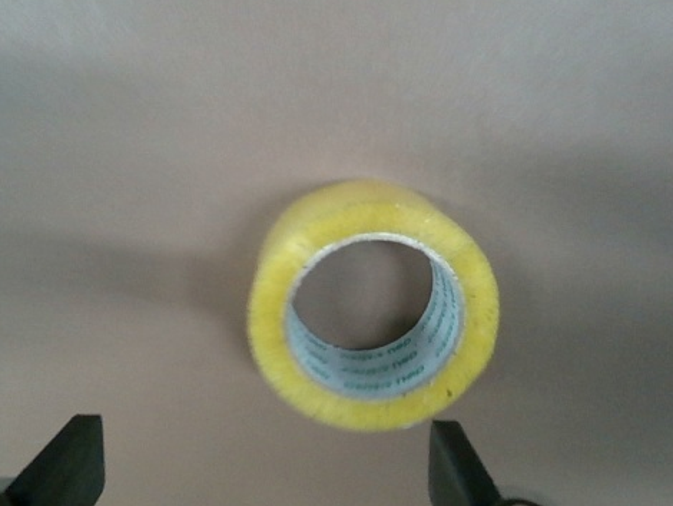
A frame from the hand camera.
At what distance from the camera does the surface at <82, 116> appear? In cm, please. 25.1 centimeters
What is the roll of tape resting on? The roll of tape is resting on a plain greyish-brown surface.
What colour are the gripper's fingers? Black or very dark
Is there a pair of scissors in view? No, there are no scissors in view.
